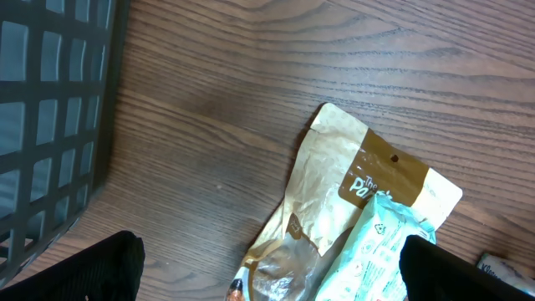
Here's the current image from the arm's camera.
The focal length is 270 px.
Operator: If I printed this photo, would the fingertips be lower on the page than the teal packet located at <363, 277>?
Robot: No.
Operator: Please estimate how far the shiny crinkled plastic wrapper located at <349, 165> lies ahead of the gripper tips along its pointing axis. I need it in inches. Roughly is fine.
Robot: 5 in or so.
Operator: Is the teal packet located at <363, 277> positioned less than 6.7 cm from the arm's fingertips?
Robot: no
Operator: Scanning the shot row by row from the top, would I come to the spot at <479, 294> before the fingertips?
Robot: No.
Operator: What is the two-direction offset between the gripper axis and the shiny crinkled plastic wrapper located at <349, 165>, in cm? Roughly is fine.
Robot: Go 7 cm to the right and 4 cm down.
